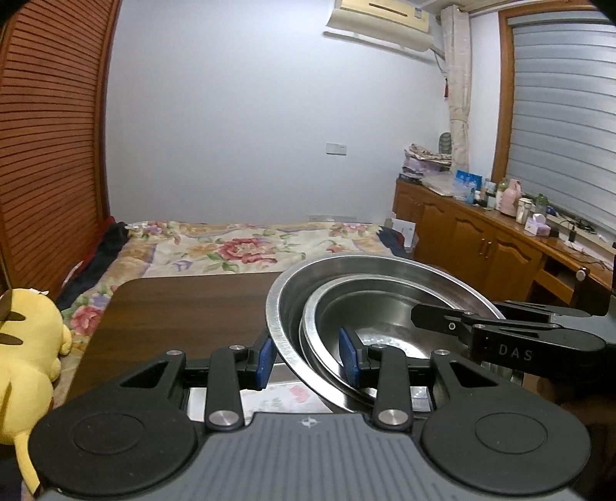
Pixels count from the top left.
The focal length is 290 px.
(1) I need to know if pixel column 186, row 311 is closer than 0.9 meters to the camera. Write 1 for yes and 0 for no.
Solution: 1
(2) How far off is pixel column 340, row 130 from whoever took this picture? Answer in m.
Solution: 2.064
